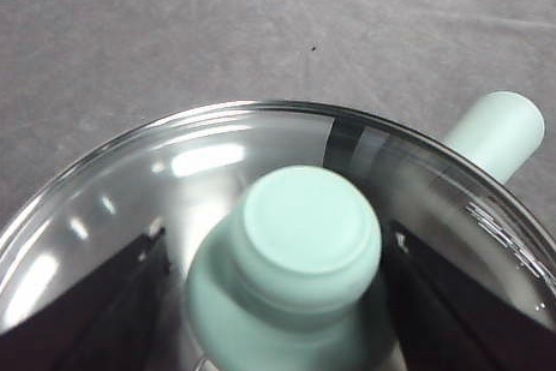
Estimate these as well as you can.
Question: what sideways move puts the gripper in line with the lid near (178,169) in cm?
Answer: It's 3.4 centimetres to the left.

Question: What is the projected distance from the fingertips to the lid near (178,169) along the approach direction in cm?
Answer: About 6.1 centimetres along the axis.

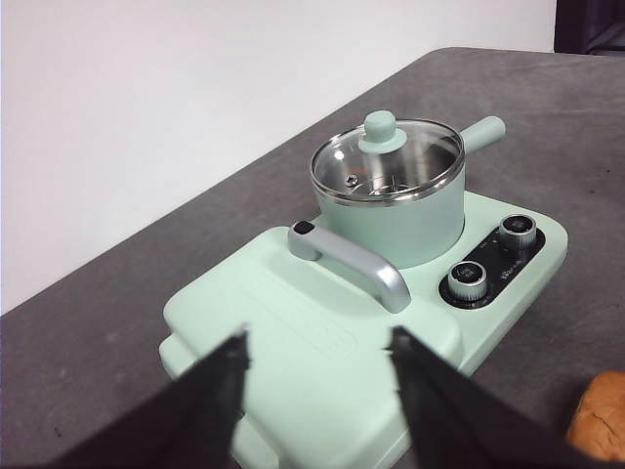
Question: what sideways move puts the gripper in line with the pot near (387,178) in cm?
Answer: It's 6.7 centimetres to the right.

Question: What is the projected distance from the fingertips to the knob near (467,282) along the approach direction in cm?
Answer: About 25.0 centimetres along the axis.

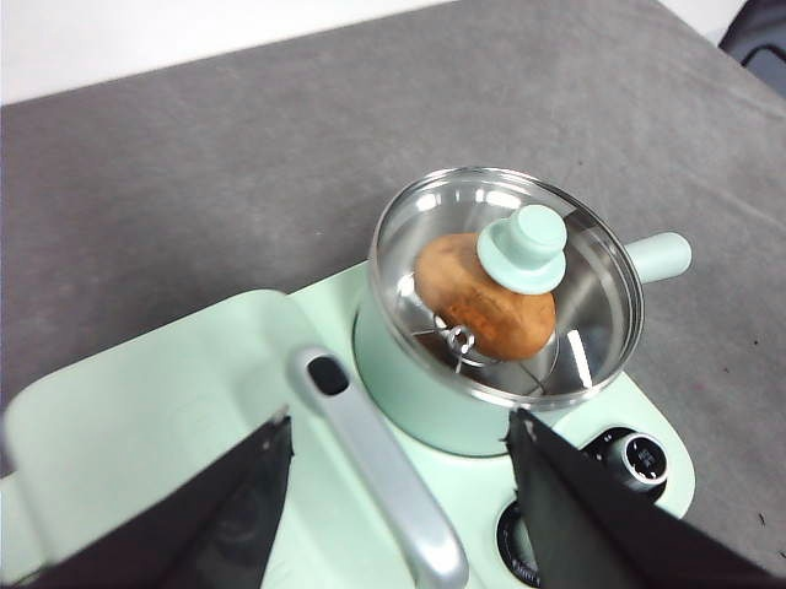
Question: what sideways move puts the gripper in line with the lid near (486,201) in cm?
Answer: It's 5.4 centimetres to the right.

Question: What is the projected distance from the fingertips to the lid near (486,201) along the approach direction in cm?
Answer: About 25.4 centimetres along the axis.

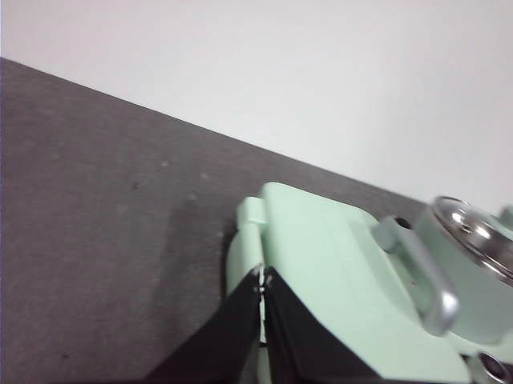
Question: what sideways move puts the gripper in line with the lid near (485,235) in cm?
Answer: It's 24.7 centimetres to the right.

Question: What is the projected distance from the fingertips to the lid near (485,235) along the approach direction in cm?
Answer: About 26.1 centimetres along the axis.

